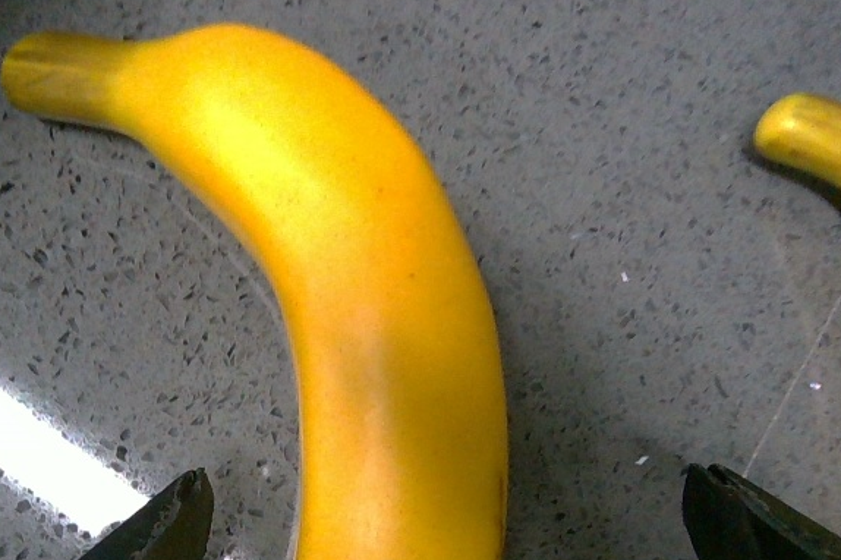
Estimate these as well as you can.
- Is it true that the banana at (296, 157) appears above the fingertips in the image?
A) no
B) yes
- B
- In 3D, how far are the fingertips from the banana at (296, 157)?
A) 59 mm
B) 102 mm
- A
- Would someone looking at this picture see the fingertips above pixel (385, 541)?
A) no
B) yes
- B
